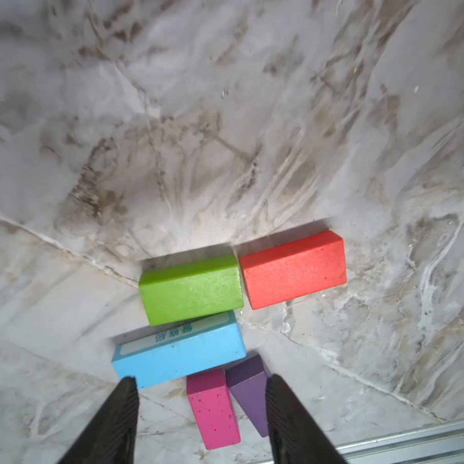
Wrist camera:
Sideways move to line up with the white label located at (169, 335), please. Answer in centimetres.
2.2 left
Sideways move to line up with the green block located at (193, 290), please. Answer in centimetres.
0.6 left
What is the forward (approach-axis) distance from the jaw tips to the green block located at (193, 290)? Answer in centimetres. Number only.
6.3
